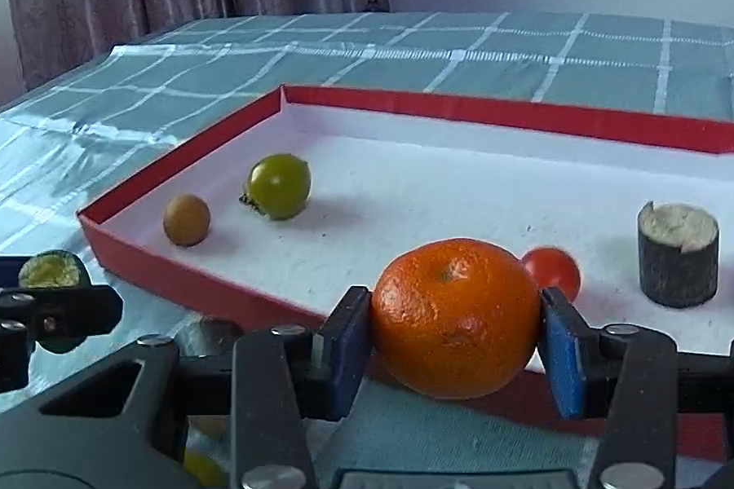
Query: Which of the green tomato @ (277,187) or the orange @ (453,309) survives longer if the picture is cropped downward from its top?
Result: the orange
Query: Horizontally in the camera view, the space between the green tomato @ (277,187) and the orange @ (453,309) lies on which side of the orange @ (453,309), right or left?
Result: left
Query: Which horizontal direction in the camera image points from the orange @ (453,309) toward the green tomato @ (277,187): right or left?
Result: left
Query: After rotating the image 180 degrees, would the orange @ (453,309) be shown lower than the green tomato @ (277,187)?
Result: no
